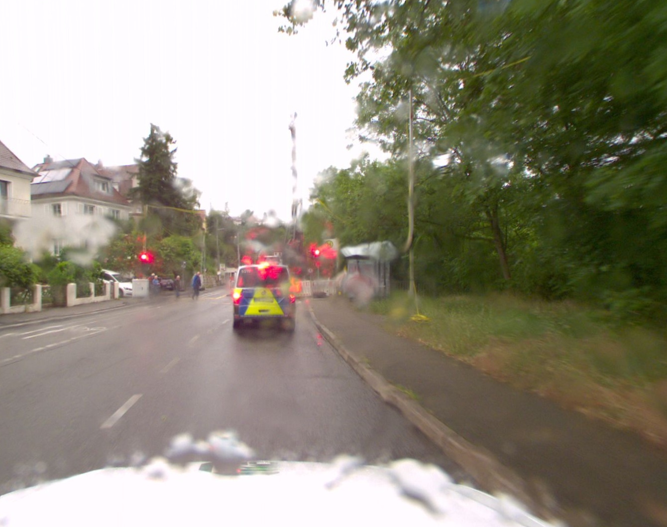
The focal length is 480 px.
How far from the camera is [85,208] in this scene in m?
42.4

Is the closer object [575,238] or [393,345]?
[575,238]

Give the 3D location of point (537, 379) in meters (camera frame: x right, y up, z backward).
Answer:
(2.24, -1.33, -6.16)

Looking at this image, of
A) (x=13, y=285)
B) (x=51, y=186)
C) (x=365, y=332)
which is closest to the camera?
(x=365, y=332)

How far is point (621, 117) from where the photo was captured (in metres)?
5.91

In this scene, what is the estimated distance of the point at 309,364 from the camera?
8368 mm

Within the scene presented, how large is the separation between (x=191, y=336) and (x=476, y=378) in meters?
7.39

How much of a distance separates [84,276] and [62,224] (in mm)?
17403

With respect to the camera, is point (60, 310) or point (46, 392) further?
point (60, 310)

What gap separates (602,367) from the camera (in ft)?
20.3

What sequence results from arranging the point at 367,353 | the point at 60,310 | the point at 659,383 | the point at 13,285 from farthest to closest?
1. the point at 60,310
2. the point at 13,285
3. the point at 367,353
4. the point at 659,383

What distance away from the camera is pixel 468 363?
757 centimetres

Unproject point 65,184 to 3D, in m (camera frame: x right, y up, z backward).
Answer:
(-23.72, 7.00, -38.85)

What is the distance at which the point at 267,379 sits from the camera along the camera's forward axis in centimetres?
707

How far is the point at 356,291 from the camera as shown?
2645cm

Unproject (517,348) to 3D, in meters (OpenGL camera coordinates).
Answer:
(2.34, -1.13, -7.11)

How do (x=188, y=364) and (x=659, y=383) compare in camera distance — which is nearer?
(x=659, y=383)

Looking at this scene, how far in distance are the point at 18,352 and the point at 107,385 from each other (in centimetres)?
371

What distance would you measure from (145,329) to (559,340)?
1004cm

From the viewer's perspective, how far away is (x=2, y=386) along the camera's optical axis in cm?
580

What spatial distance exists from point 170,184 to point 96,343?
4346cm

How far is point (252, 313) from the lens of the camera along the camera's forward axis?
13.4m

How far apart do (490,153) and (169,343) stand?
738cm
